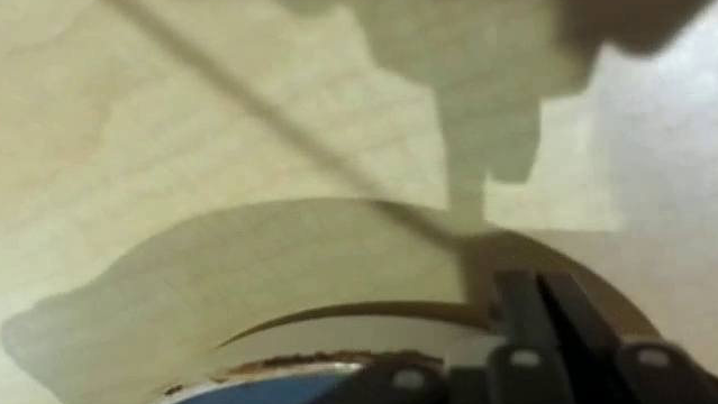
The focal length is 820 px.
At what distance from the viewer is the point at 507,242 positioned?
0.198 m

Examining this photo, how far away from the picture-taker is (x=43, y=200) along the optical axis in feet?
0.693

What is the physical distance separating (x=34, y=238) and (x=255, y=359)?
0.071 meters

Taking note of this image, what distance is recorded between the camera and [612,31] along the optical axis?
15.7 centimetres

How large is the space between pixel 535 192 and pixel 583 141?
0.017 meters

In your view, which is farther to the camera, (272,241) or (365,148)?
(272,241)

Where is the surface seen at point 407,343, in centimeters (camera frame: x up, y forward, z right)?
(-3.5, 19.8, 1.2)

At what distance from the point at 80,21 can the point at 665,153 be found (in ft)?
0.410

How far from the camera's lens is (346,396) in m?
0.115

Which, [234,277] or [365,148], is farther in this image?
[234,277]

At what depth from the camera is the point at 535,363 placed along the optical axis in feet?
0.411

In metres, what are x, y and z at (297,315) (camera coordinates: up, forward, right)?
(-0.032, 0.229, -0.017)

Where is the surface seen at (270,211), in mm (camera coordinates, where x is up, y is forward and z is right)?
(-2, 203, -22)

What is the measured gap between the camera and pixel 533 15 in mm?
158

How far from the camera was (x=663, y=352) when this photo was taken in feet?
0.419

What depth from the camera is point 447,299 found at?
0.704 ft

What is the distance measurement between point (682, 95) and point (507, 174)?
0.133 feet

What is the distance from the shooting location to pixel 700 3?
151 millimetres

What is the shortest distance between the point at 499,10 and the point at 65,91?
9.6cm

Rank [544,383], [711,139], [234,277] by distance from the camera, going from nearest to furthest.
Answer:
[544,383] → [711,139] → [234,277]

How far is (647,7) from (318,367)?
0.335 ft

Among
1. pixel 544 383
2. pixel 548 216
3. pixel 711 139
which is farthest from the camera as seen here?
pixel 548 216

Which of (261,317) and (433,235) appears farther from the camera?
(261,317)
